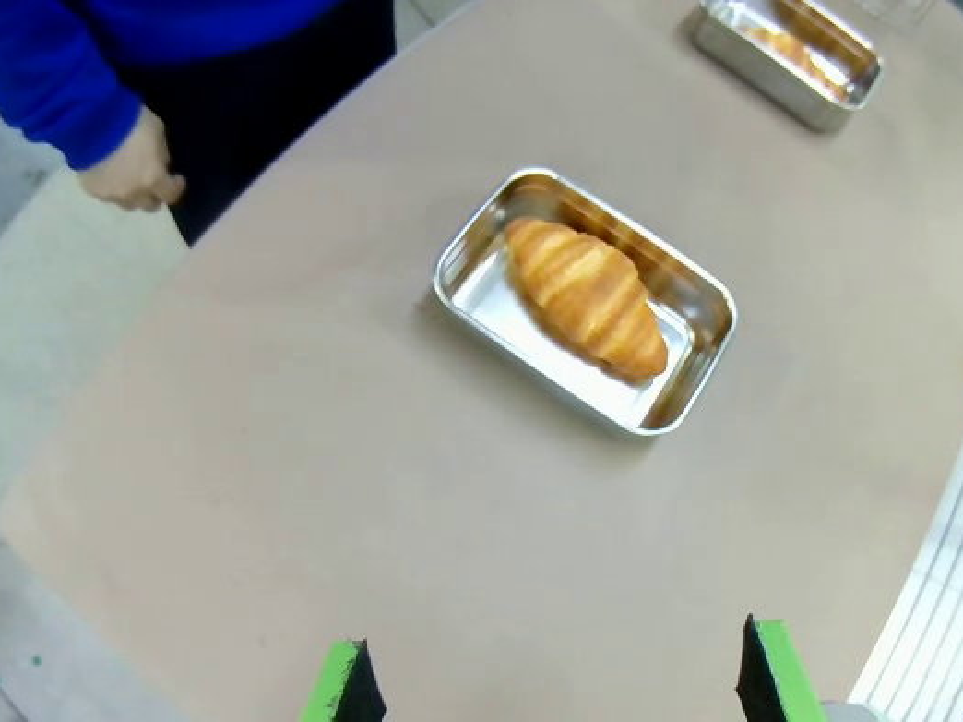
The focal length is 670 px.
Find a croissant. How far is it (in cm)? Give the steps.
Position in the image: (583, 288)
Opposite edges: (506, 235), (666, 353)
Size in the image = sqrt((666 - 506)**2 + (353 - 235)**2) = 199 px
Physical size ~ 13.9 cm
Depth = focal length * physical size / size in the image = 670 * 13.9 / 199 = 46.8 cm
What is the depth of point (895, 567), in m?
0.48
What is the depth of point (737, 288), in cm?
50.6
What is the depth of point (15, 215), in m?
1.29
